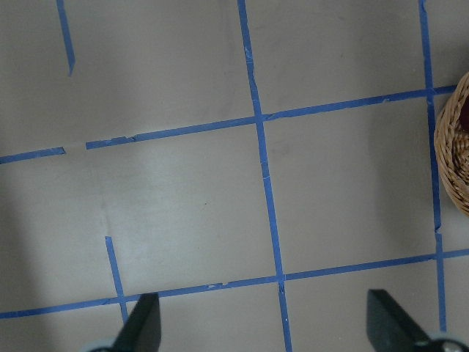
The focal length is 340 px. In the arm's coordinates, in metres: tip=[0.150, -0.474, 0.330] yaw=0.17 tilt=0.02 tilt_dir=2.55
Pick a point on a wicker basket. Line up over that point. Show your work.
Wicker basket: pixel (453, 180)
Going straight down, the gripper lands at: (250, 196)
Offset right in the picture: about 0.248 m
Offset up in the picture: about 0.025 m
Picture right, in the arm's axes = (cos(yaw), sin(yaw)) = (cos(0.17), sin(0.17)) = (0.986, 0.169)
Picture up, in the arm's axes = (-sin(yaw), cos(yaw)) = (-0.169, 0.986)
Move = offset right * picture right + offset up * picture up = 0.248 * (0.986, 0.169) + 0.025 * (-0.169, 0.986) = (0.240, 0.067) m
Target = tip + move = (0.150, -0.474) + (0.240, 0.067) = (0.390, -0.407) m
Distance to move = sqrt(0.240^2 + 0.067^2) = 0.249 m
Already lined up (within 0.02 m)? 0.249 >= 0.02, so no
